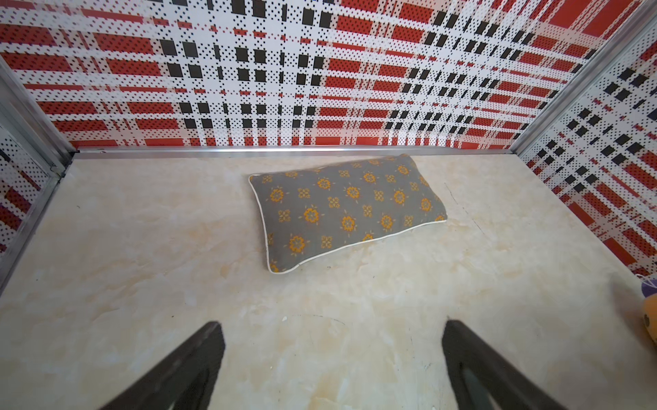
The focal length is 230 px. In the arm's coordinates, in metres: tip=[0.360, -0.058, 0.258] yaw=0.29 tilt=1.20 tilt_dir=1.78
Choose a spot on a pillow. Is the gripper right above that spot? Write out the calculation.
Pillow: at (329, 208)
Where the gripper would land: (290, 391)
Error right in the image ≈ 0.034 m
Error up in the image ≈ 0.219 m
Image right, in the arm's axes = (cos(yaw), sin(yaw)) = (cos(0.29), sin(0.29)) = (0.958, 0.286)
Image up, in the arm's axes = (-sin(yaw), cos(yaw)) = (-0.286, 0.958)
Move = error right · image right + error up · image up = 0.034 · (0.958, 0.286) + 0.219 · (-0.286, 0.958) = (-0.030, 0.220) m
New position = tip + move = (0.360, -0.058) + (-0.030, 0.220) = (0.330, 0.162) m
Length of the move = √((-0.030)² + 0.220²) = 0.222 m
Lined up (within 0.02 m)? 0.222 ≥ 0.02, so no
